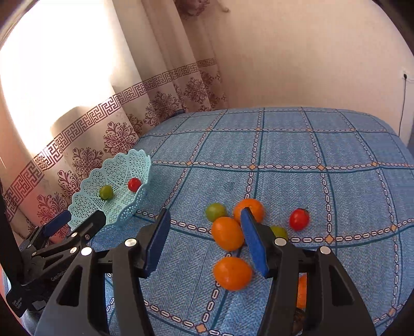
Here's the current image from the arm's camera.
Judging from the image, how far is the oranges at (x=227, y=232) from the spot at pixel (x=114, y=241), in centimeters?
about 20.0 centimeters
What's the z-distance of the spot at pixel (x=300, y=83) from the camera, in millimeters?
about 785 millimeters
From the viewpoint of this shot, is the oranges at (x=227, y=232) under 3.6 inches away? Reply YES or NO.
NO
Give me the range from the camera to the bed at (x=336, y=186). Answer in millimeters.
about 187 millimeters
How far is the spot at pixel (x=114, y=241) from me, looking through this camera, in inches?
about 8.9 inches
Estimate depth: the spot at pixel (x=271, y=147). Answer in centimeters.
about 29.5 centimeters
